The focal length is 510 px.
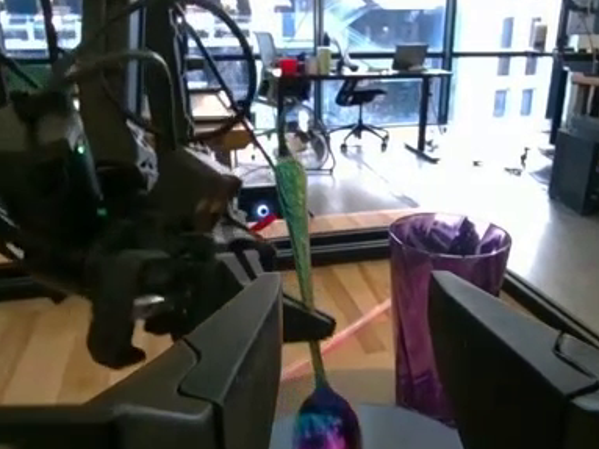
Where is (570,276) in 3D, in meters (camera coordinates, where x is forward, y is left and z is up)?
(2.470, -1.346, -0.255)

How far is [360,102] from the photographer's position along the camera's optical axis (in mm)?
4352

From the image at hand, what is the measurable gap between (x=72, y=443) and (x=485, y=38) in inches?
203.73

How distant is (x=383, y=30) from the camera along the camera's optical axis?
4413 millimetres

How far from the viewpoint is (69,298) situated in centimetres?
59.5

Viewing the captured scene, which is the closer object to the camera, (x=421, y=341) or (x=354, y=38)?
(x=421, y=341)

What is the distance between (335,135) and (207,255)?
14.405 feet

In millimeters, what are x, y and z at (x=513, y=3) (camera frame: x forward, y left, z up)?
(4517, -1972, 2029)

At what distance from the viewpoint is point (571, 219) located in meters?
3.178

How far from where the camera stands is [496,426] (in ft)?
0.250

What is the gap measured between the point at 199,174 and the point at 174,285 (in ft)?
0.263

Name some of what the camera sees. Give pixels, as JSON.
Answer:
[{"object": "iridescent spoon", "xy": [315, 404]}]

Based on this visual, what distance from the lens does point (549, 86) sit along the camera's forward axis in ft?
15.276

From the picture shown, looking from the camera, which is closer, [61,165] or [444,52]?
[61,165]

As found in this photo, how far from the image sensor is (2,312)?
583mm

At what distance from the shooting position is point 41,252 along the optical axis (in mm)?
316

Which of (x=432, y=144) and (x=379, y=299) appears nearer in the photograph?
(x=379, y=299)

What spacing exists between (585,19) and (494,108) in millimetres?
1339
